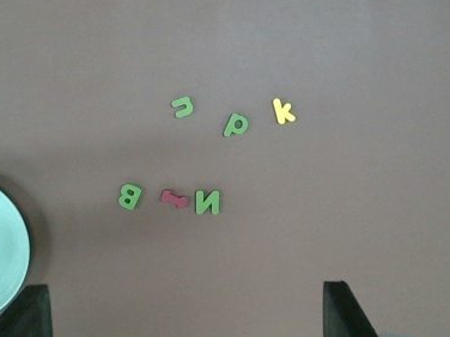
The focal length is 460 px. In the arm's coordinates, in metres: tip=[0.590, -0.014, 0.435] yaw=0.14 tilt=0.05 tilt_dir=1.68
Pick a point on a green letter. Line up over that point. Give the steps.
Green letter: pixel (211, 202)
Spot straight below the gripper: (206, 146)
Gap right in the image: about 0.006 m
Gap up in the image: about -0.074 m
Image right, in the arm's axes = (cos(yaw), sin(yaw)) = (cos(0.14), sin(0.14)) = (0.990, 0.140)
Image up, in the arm's axes = (-sin(yaw), cos(yaw)) = (-0.140, 0.990)
Move = gap right * image right + gap up * image up = 0.006 * (0.990, 0.140) + (-0.074) * (-0.140, 0.990) = (0.016, -0.072) m
Goal = tip + move = (0.590, -0.014) + (0.016, -0.072) = (0.606, -0.086) m
Length of the move = sqrt(0.016^2 + (-0.072)^2) = 0.074 m
Lined up to begin with (within 0.02 m)? 0.074 >= 0.02, so no
